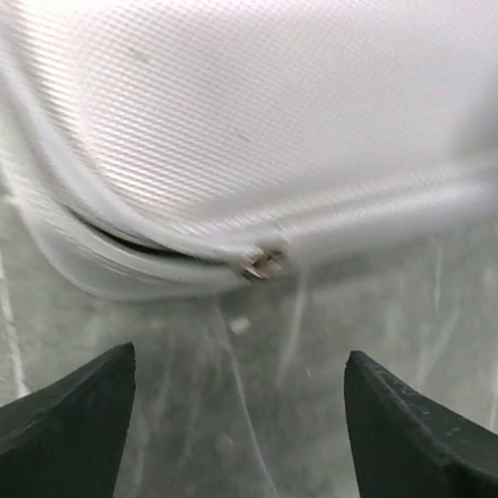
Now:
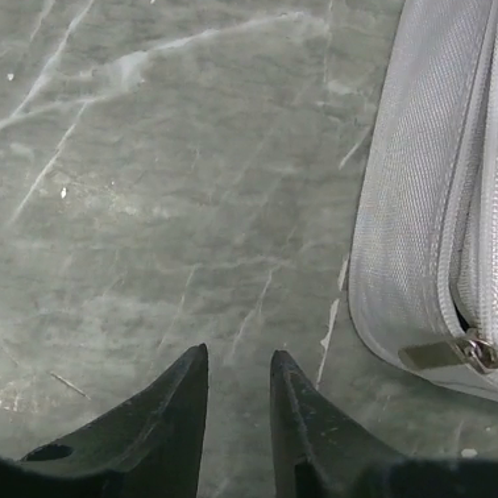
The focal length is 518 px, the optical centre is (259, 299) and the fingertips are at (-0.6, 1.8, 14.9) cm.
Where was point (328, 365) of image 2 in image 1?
[16, 294]
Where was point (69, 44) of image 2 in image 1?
out of view
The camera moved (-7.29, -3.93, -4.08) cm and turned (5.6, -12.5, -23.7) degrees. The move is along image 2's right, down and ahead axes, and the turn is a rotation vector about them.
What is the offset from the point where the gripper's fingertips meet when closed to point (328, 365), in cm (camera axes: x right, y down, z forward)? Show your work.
In image 1: (16, 294)
Lens distortion: small
With the camera's turn undone = (16, 294) rotated by (-5.6, 12.5, 23.7) degrees = (151, 274)
Parallax in x = 151 - 328 = -177 px
Pixels from centre = 151 - 259 = -108 px
Depth = (focal length × move right - pixels from centre × move ahead) / parallax = (518 × (-7.29) - (-108) × (-4.08)) / (-177) = (-3776.22 - 440.64) / (-177) = -4216.86 / (-177) = 23.8 cm
Right of the camera = (x - centre x) × depth / focal length = (328 - 259) × 23.8 / 518 = 3.2 cm
Down from the camera = (y - centre y) × depth / focal length = (365 - 299) × 23.8 / 518 = 3.0 cm
Offset = (right, down, depth) - fingertips = (3.2, 3.0, 23.8) - (-0.6, 1.8, 14.9) = (3.8, 1.2, 8.9) cm
Would the fingertips close on that exact spot? no
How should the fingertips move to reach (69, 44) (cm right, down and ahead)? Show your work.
In image 1: out of view, so can't triangulate
Depth by eye ≈ 20.9 cm
Right of the camera ≈ -7.8 cm
Down from the camera ≈ -10.5 cm
Offset = (right, down, depth) - fingertips = (-7.8, -10.5, 20.9) - (-0.6, 1.8, 14.9) = (-7.2, -12.3, 6.0) cm
Would the fingertips close on that exact spot? no
